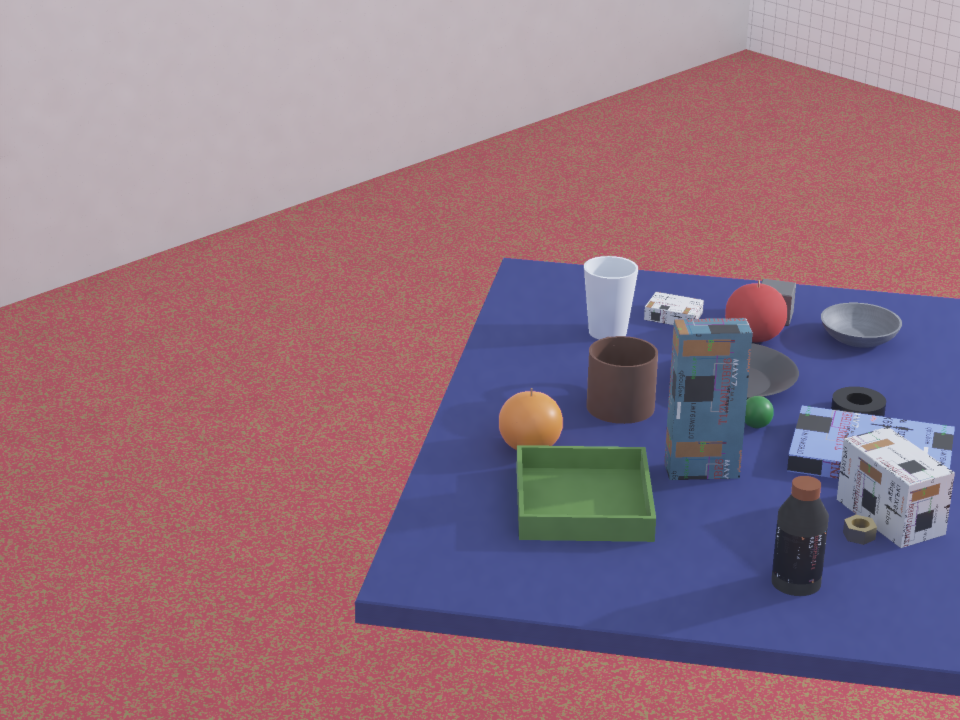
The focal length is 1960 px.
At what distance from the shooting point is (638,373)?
2.395 m

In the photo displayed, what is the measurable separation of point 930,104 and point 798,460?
3.811 metres

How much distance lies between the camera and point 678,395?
2.251 meters

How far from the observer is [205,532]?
368.6 centimetres

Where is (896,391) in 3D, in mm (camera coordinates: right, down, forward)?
(533, 40, 2511)

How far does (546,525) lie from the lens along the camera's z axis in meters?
2.172

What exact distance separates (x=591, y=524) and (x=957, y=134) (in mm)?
3804

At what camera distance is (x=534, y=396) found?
233.3 centimetres

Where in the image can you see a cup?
(609,295)

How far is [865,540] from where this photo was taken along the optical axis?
218.1cm

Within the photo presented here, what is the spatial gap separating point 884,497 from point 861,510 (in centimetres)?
5.0

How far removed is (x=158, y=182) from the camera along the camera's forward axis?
4.756 metres

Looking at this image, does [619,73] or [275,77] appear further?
[619,73]

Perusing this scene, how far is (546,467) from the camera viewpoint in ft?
7.600

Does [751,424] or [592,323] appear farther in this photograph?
[592,323]

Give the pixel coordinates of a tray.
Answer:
(584, 494)

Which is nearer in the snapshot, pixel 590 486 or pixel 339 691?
pixel 590 486

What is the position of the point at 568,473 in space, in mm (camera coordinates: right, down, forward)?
(104, 133, 2306)

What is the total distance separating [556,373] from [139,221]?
2.424 meters
